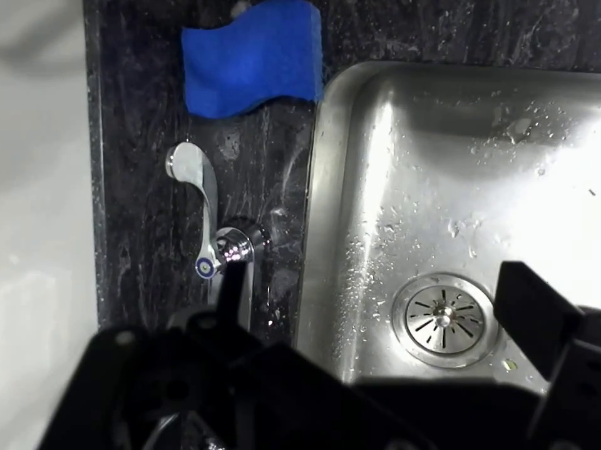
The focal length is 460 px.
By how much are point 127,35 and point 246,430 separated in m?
0.31

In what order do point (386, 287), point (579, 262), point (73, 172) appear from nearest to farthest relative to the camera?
point (73, 172), point (579, 262), point (386, 287)

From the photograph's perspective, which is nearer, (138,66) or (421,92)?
(138,66)

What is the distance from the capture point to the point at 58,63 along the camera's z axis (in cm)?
28.7

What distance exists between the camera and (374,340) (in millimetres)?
552

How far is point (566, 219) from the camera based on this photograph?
17.80 inches

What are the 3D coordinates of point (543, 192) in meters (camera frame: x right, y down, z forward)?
(0.235, -0.032, 0.455)

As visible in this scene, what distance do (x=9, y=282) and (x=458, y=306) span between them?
428mm

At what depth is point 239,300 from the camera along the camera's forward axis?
0.420 feet

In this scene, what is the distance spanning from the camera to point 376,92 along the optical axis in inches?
18.17

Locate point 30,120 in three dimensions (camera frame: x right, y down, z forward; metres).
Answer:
(-0.166, -0.064, 0.277)

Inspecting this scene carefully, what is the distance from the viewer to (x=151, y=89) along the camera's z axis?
354mm

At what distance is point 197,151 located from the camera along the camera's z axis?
31.0 centimetres

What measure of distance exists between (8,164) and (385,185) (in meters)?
0.35

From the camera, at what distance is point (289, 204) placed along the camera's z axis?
38.8cm

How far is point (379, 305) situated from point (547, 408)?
18.45 inches

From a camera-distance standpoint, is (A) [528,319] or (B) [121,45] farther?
(B) [121,45]

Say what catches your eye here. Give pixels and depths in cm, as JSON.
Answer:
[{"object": "sink", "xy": [337, 219], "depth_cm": 48.1}, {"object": "blue sponge", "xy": [256, 59], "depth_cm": 34.6}]
